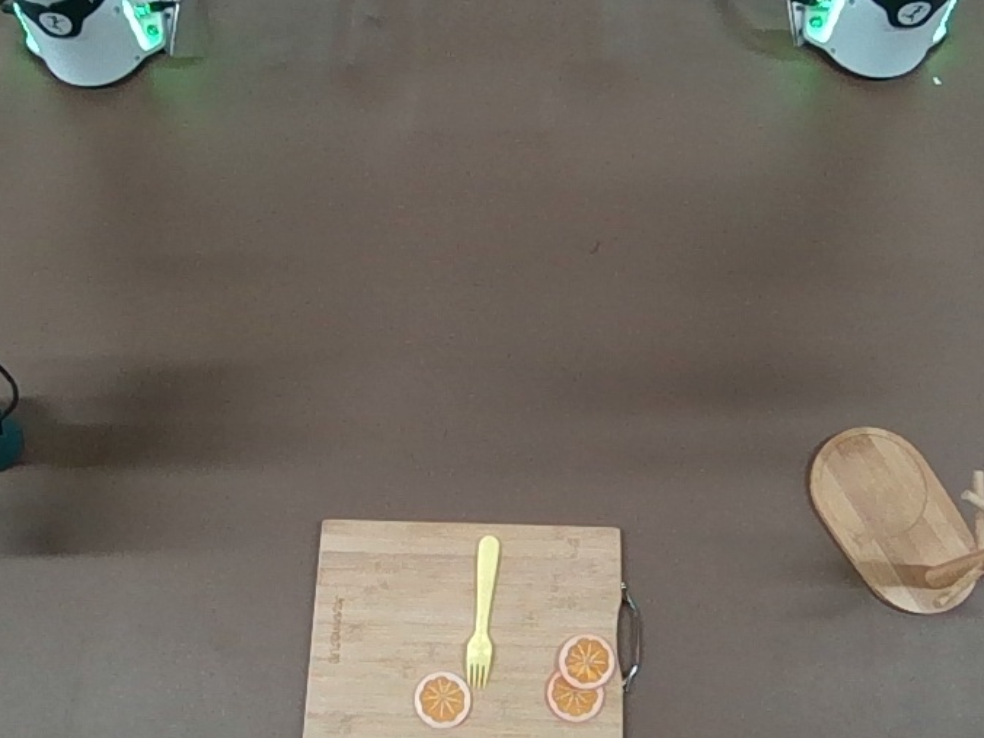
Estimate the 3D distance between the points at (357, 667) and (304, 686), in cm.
6.0
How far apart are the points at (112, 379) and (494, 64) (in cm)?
63.6
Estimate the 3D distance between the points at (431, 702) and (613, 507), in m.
0.290
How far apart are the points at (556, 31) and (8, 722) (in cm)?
106.8
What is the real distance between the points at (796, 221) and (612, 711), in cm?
63.5
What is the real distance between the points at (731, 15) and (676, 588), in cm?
78.9
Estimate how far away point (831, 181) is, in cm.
121.9
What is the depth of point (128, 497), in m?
1.096
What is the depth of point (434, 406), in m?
1.128
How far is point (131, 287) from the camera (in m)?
1.190
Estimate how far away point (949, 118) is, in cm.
125.1
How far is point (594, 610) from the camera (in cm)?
102.3
